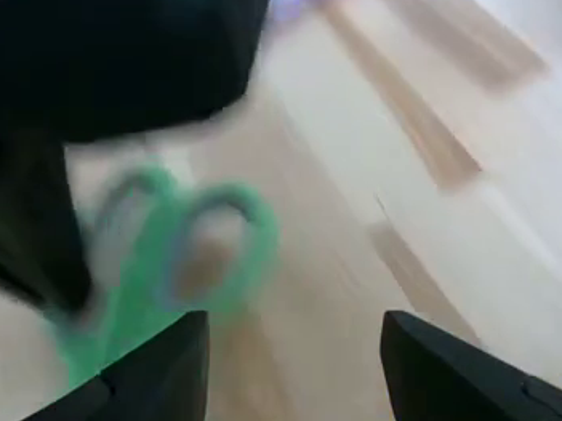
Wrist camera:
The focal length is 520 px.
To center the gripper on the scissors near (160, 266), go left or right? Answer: Pretty sure it's left.
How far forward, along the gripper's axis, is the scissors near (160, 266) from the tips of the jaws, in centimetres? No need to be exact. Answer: Around 8cm to go.
